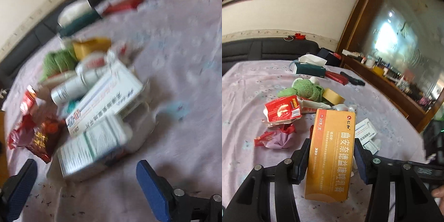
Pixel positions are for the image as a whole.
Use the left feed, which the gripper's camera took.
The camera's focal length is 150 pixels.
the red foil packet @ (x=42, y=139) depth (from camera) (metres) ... 0.200
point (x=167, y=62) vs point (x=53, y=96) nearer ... point (x=167, y=62)
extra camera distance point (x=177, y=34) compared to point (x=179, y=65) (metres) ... 0.034
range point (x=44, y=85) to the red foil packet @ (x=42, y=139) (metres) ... 0.122
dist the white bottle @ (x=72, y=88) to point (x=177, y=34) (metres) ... 0.200
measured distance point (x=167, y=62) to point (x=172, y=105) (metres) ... 0.073
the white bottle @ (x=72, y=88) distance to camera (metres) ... 0.218
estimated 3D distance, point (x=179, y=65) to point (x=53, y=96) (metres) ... 0.192
